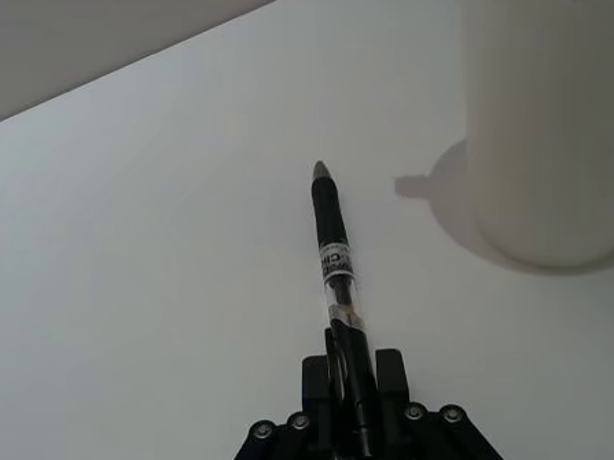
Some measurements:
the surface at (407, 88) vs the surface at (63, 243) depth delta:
52 millimetres.
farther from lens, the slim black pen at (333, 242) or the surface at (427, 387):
The slim black pen at (333, 242).
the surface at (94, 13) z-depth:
337 millimetres.
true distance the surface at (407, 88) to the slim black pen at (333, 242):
130 millimetres.
